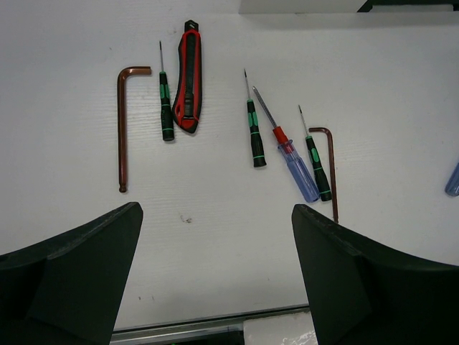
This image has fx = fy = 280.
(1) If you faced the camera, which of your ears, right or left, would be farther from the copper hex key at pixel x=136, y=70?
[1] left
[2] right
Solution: [1] left
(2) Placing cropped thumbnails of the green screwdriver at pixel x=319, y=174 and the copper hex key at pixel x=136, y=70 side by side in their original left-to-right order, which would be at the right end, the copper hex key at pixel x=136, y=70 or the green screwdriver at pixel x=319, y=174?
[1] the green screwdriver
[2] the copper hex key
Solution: [1] the green screwdriver
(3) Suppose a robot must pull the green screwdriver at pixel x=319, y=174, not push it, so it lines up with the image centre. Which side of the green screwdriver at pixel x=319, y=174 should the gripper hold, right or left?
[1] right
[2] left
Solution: [2] left
